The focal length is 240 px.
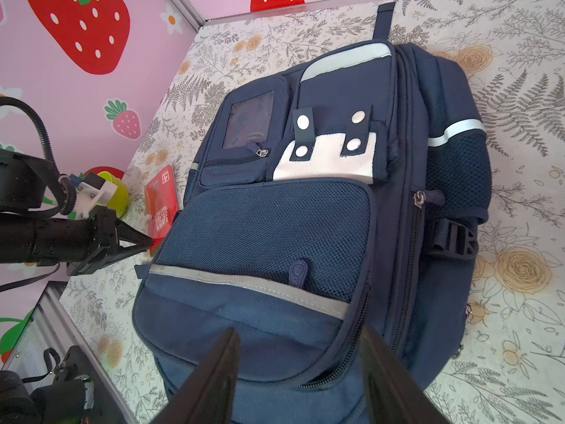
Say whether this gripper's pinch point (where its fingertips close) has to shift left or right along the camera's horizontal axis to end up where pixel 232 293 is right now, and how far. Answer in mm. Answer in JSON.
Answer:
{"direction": "left", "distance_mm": 42}

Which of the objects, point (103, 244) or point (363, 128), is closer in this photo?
point (363, 128)

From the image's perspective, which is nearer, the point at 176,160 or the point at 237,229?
the point at 237,229

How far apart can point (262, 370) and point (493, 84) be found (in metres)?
0.361

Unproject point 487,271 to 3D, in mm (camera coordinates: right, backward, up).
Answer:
(196, -213, -53)

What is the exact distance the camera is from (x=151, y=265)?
274mm

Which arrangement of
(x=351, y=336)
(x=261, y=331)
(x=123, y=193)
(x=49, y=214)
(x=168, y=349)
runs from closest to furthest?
1. (x=351, y=336)
2. (x=261, y=331)
3. (x=168, y=349)
4. (x=49, y=214)
5. (x=123, y=193)

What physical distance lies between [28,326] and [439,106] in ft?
2.911

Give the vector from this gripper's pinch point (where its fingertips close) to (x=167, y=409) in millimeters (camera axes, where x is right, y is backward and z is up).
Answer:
(-34, 33, 2)

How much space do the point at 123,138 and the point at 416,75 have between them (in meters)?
0.676

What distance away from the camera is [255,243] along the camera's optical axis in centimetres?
21.5

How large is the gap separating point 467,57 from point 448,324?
0.302 m

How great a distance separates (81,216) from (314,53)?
1.525 ft

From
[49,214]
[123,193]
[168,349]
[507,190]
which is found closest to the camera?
[168,349]

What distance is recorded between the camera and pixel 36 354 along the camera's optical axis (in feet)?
1.763

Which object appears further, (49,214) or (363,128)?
(49,214)

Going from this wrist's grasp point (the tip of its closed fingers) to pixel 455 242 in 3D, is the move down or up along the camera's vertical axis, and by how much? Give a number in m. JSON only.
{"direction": "up", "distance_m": 0.025}

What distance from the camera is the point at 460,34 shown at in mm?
290

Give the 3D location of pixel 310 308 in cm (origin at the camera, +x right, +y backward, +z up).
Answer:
(1.8, -15.0, -5.7)

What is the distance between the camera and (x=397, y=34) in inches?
13.26

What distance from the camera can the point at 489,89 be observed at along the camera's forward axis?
0.835 ft

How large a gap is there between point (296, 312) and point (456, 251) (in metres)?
0.137

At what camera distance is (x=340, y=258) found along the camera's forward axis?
166mm

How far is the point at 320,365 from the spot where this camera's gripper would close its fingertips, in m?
0.051

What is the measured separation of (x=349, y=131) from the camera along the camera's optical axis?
0.242 metres

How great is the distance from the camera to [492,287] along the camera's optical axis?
0.209 m

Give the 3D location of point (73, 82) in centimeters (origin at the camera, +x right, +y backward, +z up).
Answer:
(-44.5, -53.6, 26.0)
